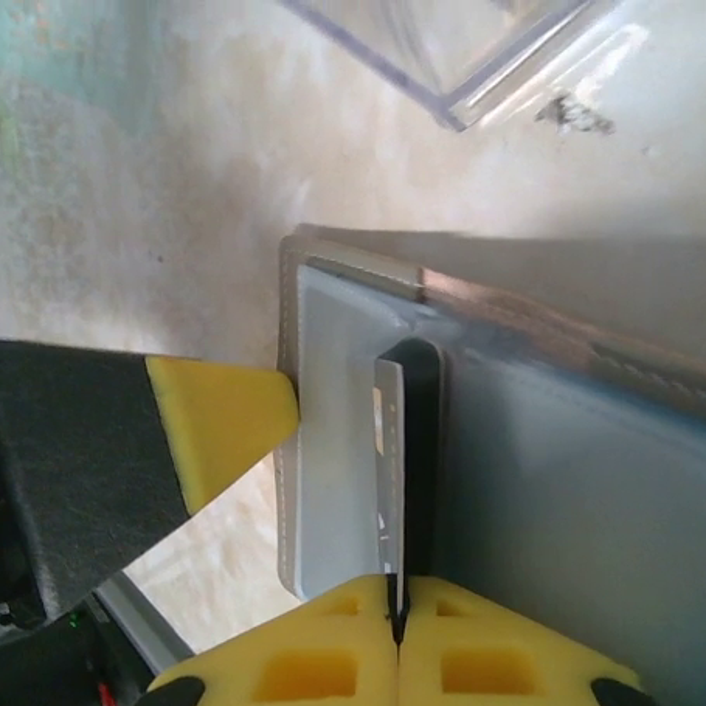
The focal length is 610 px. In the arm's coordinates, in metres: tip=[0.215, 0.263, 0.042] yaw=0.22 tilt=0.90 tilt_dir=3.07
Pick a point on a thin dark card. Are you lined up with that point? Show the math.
Thin dark card: pixel (408, 466)
Where the gripper would land, going straight down: (492, 564)
Error right in the picture ≈ -0.012 m
Error up in the picture ≈ 0.017 m
Picture right, in the arm's axes = (cos(yaw), sin(yaw)) = (cos(0.22), sin(0.22)) = (0.976, 0.218)
Picture up, in the arm's axes = (-sin(yaw), cos(yaw)) = (-0.218, 0.976)
Move = error right × picture right + error up × picture up = -0.012 × (0.976, 0.218) + 0.017 × (-0.218, 0.976) = (-0.015, 0.014) m
Goal = tip + move = (0.215, 0.263) + (-0.015, 0.014) = (0.200, 0.277) m
Length of the move = √((-0.015)² + 0.014²) = 0.021 m
Lined up (within 0.02 m)? 0.021 ≥ 0.02, so no
